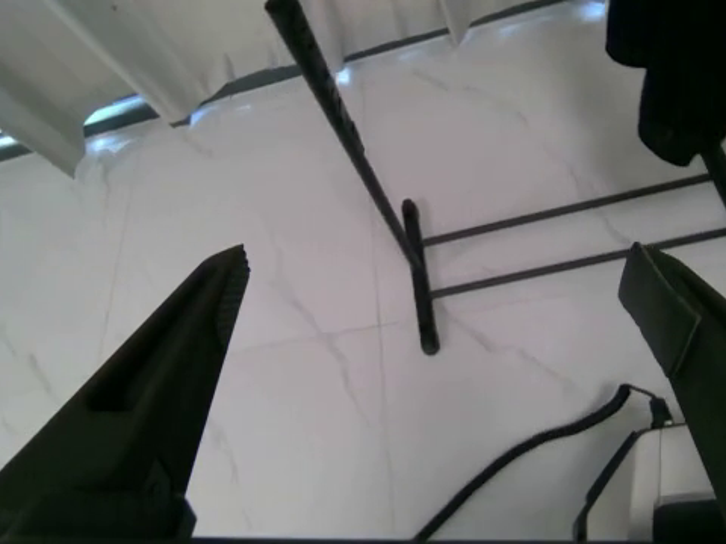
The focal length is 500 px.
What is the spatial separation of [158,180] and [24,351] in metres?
0.633

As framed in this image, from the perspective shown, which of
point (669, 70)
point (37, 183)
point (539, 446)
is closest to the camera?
point (669, 70)

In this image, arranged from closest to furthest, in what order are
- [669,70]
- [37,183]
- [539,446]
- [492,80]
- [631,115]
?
1. [669,70]
2. [539,446]
3. [631,115]
4. [492,80]
5. [37,183]

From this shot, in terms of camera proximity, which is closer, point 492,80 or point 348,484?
point 348,484

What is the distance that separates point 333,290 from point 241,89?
83.8 centimetres

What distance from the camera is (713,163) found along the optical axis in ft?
3.481

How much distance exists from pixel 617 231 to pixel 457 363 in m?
0.480

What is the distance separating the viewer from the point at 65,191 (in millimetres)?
1730

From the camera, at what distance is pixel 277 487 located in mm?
1103

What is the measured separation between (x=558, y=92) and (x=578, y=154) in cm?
21.6

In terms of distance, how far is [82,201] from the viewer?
1.681 meters

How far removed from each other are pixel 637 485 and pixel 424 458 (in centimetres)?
45.0

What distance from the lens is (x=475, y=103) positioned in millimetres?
1377

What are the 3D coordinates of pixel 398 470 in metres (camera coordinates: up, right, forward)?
(-0.423, 0.078, 1.038)

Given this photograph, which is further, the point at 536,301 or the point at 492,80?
the point at 492,80

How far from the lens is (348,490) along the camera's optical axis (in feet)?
3.460

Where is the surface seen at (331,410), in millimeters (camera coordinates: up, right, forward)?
(-318, -68, 1137)

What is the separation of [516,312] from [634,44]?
0.572 metres

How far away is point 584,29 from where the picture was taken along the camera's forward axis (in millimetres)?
1366

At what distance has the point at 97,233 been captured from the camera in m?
1.602

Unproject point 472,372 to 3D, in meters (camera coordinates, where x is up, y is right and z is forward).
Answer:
(-0.222, 0.244, 1.070)

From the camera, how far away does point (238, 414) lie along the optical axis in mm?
1203

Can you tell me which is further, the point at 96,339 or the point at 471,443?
the point at 96,339
